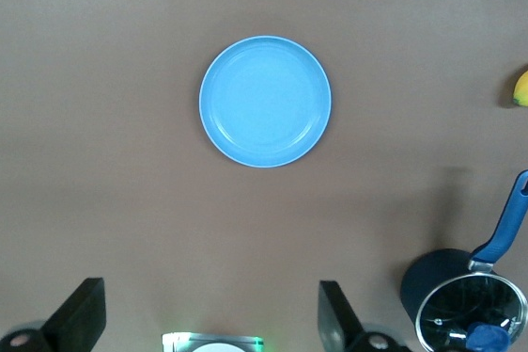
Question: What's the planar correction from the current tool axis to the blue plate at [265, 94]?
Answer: Right 55 millimeters; up 108 millimeters.

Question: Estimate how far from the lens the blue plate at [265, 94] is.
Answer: 554 millimeters.

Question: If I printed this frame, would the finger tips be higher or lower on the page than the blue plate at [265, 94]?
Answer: Lower.

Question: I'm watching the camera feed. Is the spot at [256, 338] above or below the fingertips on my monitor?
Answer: Below.

